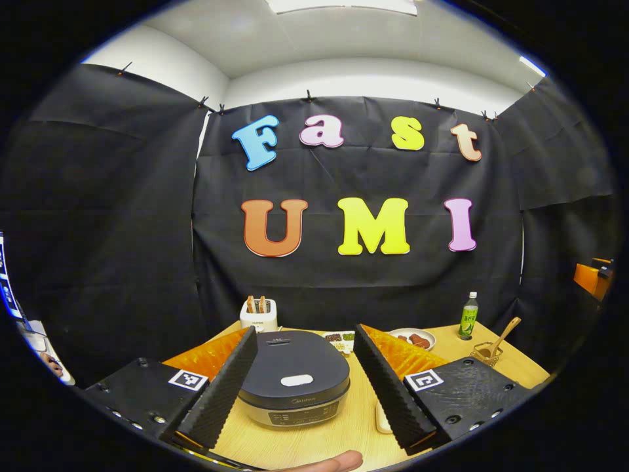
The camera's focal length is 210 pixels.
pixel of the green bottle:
<469, 316>
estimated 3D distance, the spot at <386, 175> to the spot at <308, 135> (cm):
46.0
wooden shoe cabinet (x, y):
Can't see any wooden shoe cabinet.
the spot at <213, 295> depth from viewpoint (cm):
96.2
